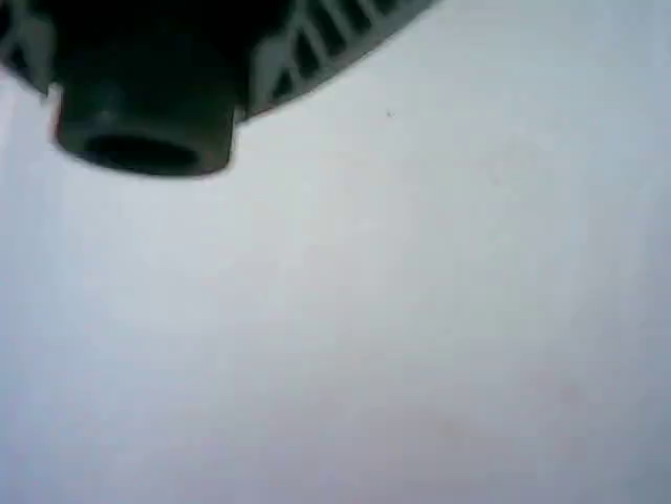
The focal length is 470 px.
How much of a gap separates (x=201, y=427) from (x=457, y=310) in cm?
15.5

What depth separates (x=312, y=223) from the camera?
0.258 metres

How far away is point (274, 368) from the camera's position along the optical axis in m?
0.260

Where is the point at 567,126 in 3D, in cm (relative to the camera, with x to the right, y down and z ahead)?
(11.7, -6.7, 25.2)

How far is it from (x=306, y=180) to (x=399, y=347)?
104 mm

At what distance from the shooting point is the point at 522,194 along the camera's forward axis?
253 millimetres

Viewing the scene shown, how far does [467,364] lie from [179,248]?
16.9 cm

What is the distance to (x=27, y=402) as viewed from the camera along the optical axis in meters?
0.266

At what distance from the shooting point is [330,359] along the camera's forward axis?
25.9cm

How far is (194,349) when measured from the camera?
26.2 centimetres

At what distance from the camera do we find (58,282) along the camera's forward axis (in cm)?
26.5

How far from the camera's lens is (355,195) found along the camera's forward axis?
25.7cm

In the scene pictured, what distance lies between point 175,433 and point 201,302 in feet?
0.241

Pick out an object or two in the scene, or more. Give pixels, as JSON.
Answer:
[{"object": "black sleeve", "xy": [142, 130]}]

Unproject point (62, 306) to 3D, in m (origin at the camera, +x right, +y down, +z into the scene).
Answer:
(-0.159, 0.030, 0.265)
